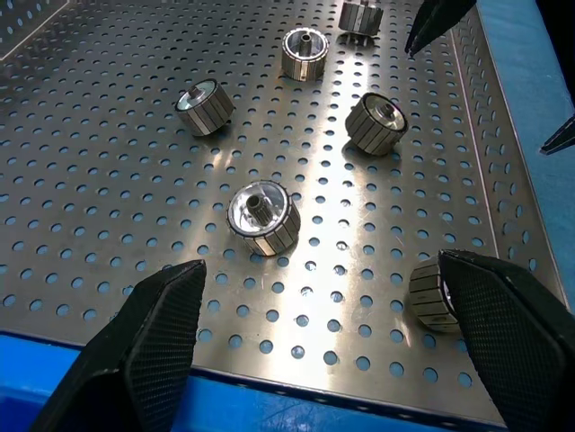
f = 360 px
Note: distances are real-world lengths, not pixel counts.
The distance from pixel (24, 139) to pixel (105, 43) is 5 inches.
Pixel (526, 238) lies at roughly 8 inches from the camera.
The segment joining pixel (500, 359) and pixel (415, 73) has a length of 11 inches.
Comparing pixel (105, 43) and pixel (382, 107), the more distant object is pixel (105, 43).
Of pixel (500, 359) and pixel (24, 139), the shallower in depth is pixel (500, 359).
